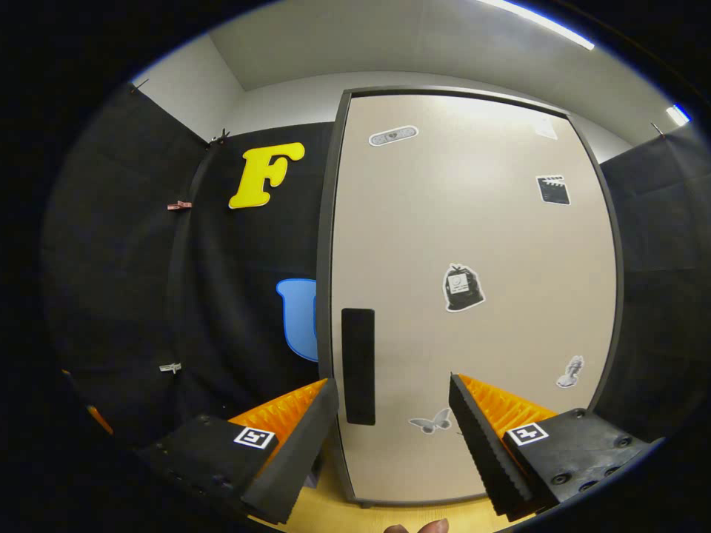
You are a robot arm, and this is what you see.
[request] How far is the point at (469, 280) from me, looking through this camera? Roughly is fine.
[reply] I'd estimate 0.20 meters.
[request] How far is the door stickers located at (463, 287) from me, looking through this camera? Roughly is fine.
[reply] I'd estimate 0.20 meters.
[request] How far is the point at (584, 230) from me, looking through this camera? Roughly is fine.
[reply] I'd estimate 0.17 meters.
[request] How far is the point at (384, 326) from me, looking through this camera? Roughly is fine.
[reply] I'd estimate 0.21 meters.
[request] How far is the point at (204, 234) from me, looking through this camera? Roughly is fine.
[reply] I'd estimate 0.73 meters.
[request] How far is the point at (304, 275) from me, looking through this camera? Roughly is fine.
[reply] I'd estimate 0.64 meters.
